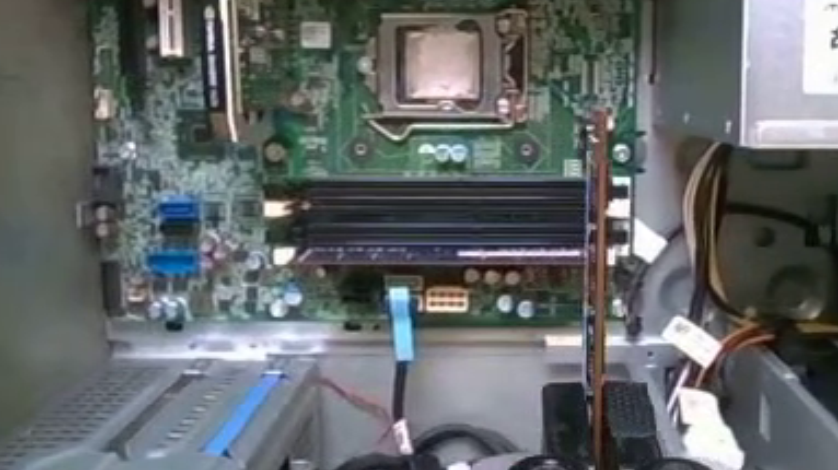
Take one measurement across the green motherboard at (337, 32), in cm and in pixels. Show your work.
Real span ≈ 24.4 cm
Opposite edges: (92, 32), (637, 32)
Span in the image = 637 - 92 = 545 px
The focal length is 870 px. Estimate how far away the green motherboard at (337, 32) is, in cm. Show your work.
Distance = focal length × real span / span in the image = 870 × 24.4 / 545 = 39.0 cm
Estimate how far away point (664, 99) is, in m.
0.376
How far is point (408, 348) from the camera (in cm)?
38.9
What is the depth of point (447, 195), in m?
0.391
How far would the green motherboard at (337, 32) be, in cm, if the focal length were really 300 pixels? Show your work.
Distance = focal length × real span / span in the image = 300 × 24.4 / 545 = 13.4 cm
